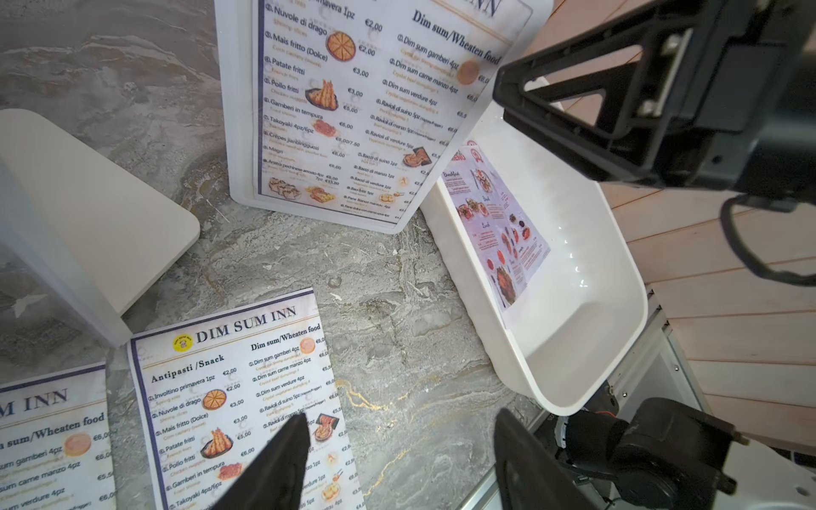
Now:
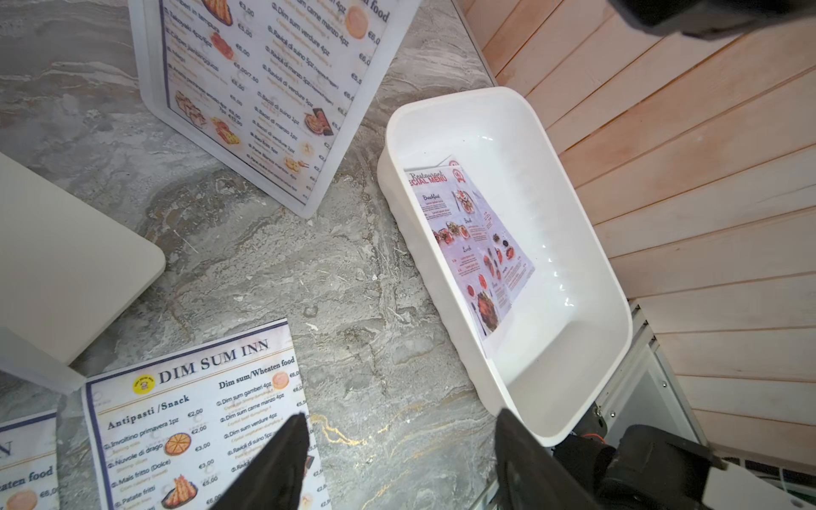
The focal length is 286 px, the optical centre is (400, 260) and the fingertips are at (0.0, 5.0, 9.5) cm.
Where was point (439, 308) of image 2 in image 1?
[457, 283]
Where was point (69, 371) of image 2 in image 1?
[121, 324]
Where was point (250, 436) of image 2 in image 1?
[280, 396]
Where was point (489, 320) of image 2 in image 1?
[508, 294]
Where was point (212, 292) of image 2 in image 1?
[243, 259]
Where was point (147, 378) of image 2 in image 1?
[186, 337]
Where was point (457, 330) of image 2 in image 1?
[476, 303]
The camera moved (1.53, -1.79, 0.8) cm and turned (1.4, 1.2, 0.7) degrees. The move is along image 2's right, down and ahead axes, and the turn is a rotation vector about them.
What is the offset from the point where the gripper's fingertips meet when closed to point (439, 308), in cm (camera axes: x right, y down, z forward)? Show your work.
Match in image 1: (457, 283)
Lens distortion: small, but non-square pixels can throw off triangulation
Depth ≈ 31.6 cm
Right of the camera ≈ 4.3 cm
Down from the camera ≈ 5.0 cm
From the fingertips = (right, down, depth) − fingertips = (4.3, 5.0, 31.6) − (0.0, 5.0, 9.5) = (4.3, 0.0, 22.1) cm
Is that point where the fingertips would close? no
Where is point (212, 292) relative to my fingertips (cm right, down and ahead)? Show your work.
Match in image 1: (243, 259)
Lens distortion: small, but non-square pixels can throw off triangulation
Depth ≈ 24.4 cm
Right of the camera ≈ -16.0 cm
Down from the camera ≈ 2.5 cm
From the fingertips = (right, down, depth) − fingertips = (-16.0, 2.5, 24.4) − (0.0, 5.0, 9.5) = (-16.0, -2.5, 14.9) cm
Is that point where the fingertips would close? no
